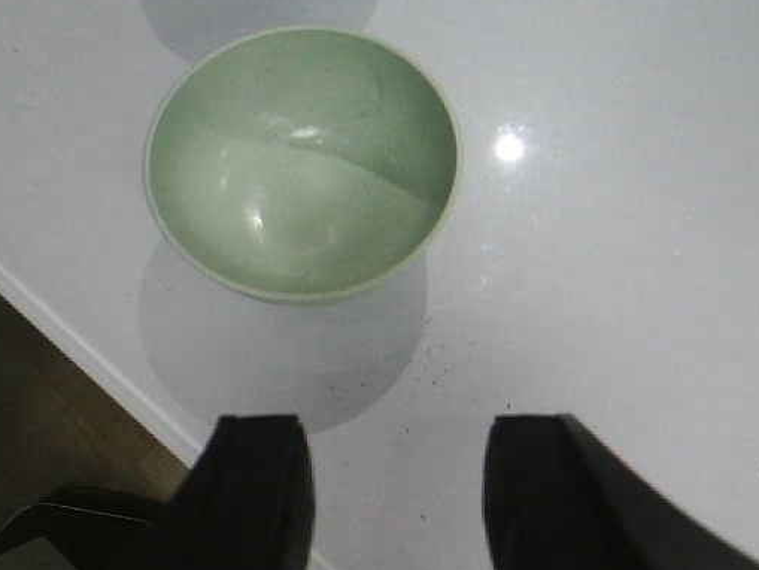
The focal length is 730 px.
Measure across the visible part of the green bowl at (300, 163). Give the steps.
True size ≈ 12.7 cm
Edge pixels: (145, 165), (457, 165)
Size in the image = 457 − 145 = 312 px
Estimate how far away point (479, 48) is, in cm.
40.6
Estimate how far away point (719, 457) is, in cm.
32.4
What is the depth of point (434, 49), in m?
0.405
